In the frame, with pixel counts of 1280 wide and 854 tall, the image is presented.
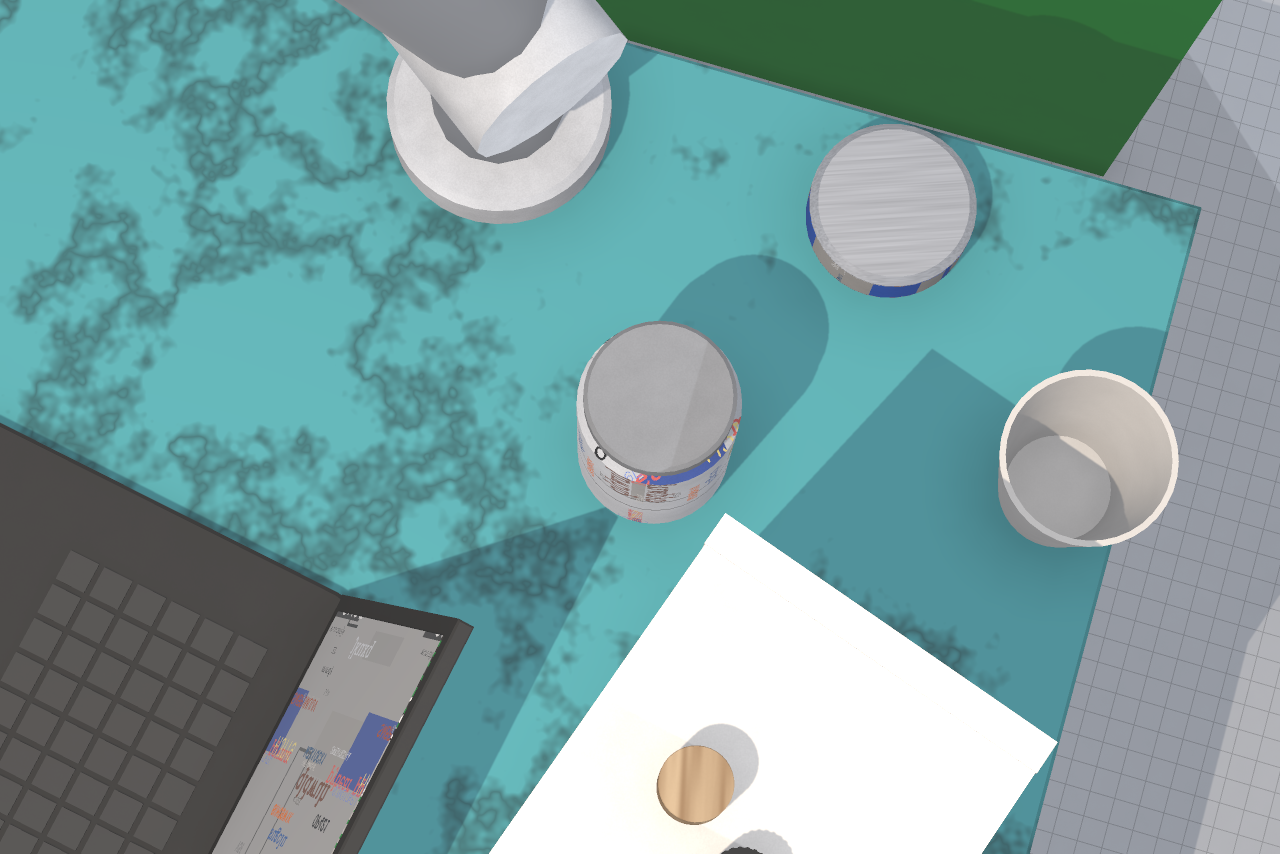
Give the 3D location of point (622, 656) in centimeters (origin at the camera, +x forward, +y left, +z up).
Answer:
(147.4, 0.9, -11.6)

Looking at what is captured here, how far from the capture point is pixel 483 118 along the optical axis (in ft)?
4.337

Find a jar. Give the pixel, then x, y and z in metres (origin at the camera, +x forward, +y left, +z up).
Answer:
[657,421], at (1.340, -0.008, 0.003)

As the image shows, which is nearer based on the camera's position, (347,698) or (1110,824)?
(347,698)

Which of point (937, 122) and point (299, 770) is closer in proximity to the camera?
point (299, 770)

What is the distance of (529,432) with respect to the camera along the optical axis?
4.898 ft

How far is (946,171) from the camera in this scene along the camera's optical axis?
4.870ft

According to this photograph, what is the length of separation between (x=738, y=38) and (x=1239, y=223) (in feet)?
1.318

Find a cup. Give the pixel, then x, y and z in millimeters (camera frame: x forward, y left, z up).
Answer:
[1086, 461], at (1491, -227, -18)

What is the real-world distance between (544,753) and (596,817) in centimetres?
31.4

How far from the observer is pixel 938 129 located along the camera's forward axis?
2188 millimetres

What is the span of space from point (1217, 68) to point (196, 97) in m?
0.956

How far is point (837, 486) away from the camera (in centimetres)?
149.1

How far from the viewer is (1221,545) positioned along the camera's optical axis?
7.013 feet

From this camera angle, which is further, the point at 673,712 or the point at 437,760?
the point at 437,760

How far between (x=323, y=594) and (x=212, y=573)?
5.7 centimetres

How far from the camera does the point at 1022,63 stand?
78.38 inches

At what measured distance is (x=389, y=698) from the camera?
4.253ft

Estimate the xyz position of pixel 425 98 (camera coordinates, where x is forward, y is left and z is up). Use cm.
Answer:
(148.6, 10.9, 16.7)
